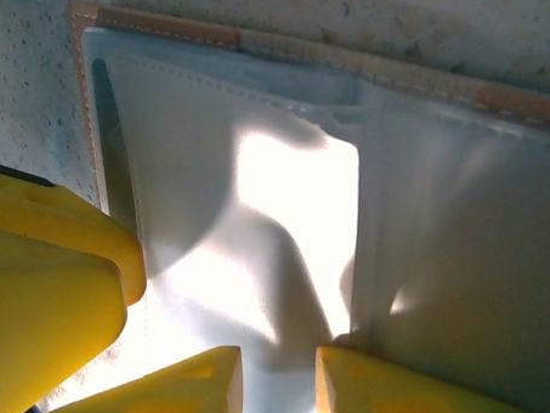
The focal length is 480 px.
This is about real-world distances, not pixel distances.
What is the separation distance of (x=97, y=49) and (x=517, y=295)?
0.333ft

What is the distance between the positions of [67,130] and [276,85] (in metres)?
0.103

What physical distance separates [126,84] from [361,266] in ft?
0.227

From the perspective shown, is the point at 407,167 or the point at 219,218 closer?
the point at 407,167

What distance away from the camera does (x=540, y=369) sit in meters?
0.065

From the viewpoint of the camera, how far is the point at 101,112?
0.390 feet

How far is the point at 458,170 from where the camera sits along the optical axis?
6.4cm

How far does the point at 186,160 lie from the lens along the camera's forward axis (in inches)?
4.10

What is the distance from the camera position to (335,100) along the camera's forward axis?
0.073 m

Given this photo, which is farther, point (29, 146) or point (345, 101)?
point (29, 146)

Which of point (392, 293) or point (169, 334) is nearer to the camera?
point (392, 293)

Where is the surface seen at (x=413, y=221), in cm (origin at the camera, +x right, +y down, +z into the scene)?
(2.1, 0.2, 7.1)

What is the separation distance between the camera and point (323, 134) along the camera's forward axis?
0.076 meters

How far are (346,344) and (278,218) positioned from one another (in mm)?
27

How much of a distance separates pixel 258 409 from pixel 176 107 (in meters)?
0.073

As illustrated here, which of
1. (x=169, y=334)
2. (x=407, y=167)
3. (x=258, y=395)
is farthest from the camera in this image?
(x=169, y=334)

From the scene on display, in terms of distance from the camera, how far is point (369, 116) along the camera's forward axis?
70mm

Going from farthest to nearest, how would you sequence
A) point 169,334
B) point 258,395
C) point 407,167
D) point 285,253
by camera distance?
point 169,334
point 258,395
point 285,253
point 407,167

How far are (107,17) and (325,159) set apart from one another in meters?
0.073

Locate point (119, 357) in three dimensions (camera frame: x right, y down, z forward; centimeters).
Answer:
(-6.1, 5.9, 18.6)

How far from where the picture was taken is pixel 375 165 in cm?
7.2

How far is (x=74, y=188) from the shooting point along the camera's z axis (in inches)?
6.51

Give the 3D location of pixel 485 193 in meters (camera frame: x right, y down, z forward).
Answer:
(0.028, -0.002, 0.062)
